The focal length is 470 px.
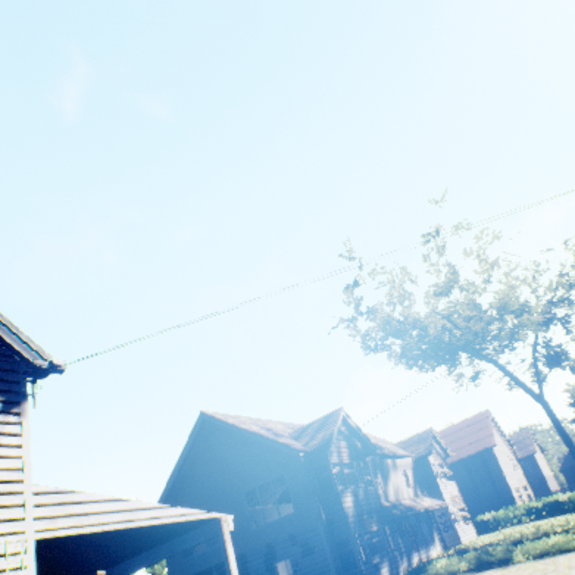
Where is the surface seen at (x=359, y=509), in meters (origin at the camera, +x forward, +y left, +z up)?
(21.88, -3.64, -11.10)

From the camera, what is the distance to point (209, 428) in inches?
1051

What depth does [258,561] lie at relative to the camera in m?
22.1

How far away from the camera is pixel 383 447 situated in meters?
33.3

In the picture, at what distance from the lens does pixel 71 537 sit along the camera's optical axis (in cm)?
926

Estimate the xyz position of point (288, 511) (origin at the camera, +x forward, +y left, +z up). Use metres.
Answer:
(35.29, -0.27, -17.69)

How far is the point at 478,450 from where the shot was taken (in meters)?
42.8

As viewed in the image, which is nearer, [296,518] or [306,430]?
[296,518]

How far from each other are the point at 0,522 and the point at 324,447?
15519 mm

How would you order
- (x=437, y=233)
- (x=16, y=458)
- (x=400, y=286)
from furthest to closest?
(x=400, y=286) → (x=437, y=233) → (x=16, y=458)

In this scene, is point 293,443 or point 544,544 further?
point 293,443

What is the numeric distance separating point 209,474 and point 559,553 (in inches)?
694

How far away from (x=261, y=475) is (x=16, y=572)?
16697 mm

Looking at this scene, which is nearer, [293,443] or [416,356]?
[293,443]

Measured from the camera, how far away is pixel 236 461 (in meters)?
24.8

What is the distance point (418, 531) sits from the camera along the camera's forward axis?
92.6 feet

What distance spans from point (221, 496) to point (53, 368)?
1736 cm

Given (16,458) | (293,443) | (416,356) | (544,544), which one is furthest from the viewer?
(416,356)

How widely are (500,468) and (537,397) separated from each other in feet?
60.2

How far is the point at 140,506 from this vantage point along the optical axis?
1041 cm

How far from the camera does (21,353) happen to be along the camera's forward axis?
10040 mm

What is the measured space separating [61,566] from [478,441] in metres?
42.0

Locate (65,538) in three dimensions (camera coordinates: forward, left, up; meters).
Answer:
(9.22, 4.22, -4.94)
